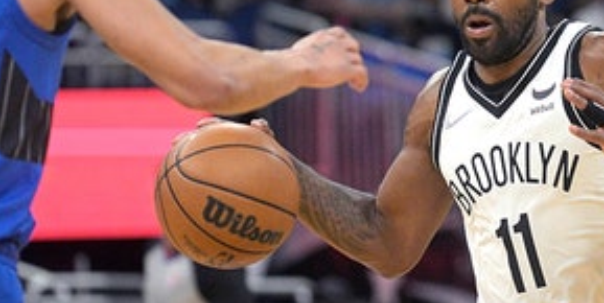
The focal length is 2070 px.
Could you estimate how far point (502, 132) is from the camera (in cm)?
575

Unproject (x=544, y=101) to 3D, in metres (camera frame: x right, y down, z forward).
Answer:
(0.67, -0.14, 5.73)

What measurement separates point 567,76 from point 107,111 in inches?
286

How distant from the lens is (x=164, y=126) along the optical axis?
12858 millimetres

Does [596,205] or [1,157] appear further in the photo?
[596,205]

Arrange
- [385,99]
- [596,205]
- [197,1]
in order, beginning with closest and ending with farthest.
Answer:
[596,205] < [385,99] < [197,1]

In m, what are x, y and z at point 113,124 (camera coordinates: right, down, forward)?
(-1.16, -0.17, 12.76)

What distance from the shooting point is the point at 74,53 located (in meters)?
12.7

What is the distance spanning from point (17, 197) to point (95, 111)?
26.7 feet

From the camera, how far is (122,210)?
13157 mm

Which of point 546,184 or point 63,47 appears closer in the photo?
point 63,47

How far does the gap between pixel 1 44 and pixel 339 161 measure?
28.4 ft

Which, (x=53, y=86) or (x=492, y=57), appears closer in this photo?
(x=53, y=86)

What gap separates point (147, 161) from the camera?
12.9 metres

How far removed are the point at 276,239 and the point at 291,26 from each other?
27.0 ft

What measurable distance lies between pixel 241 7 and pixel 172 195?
9100 mm

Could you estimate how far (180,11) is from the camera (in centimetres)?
1478

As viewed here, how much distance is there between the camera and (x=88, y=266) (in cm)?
1373

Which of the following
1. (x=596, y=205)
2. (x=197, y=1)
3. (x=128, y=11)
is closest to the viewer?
(x=128, y=11)

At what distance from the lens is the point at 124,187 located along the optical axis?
13061 millimetres

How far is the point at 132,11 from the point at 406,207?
1808 millimetres

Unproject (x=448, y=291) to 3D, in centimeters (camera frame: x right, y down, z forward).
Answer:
(96, 92, 1368)

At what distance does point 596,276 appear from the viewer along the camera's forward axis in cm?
564
